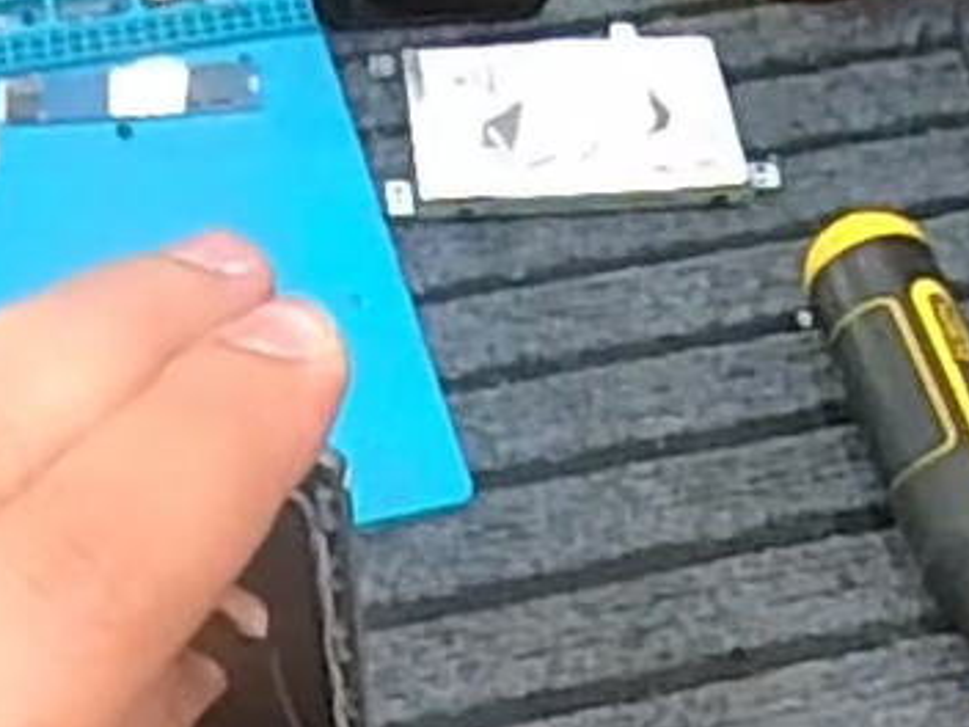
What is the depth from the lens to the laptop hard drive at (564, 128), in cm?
57.0
